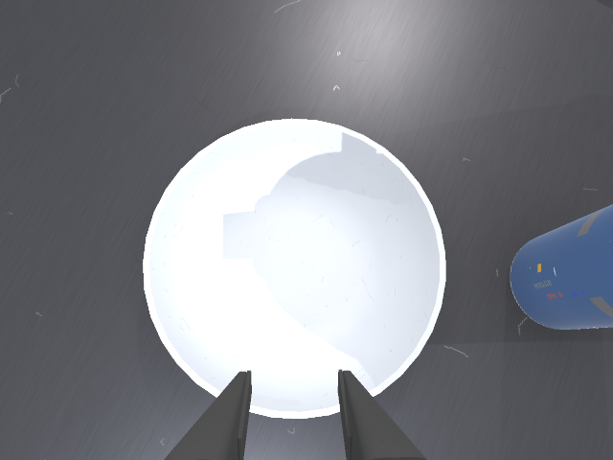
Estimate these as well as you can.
From the lens, the bowl at (294, 265) is about eleven inches away.
Of the surface at (242, 6) and the surface at (167, 205), the more remote from the camera is the surface at (242, 6).
The actual distance between the bowl at (294, 265) and the surface at (167, 205) is close to three inches.
Measured from the camera, the surface at (4, 121) is twelve inches away.
Between the surface at (604, 184) and the surface at (508, 50), the distance is four inches.
Between the surface at (280, 158) and the surface at (508, 50), the object deeper in the scene is the surface at (508, 50).
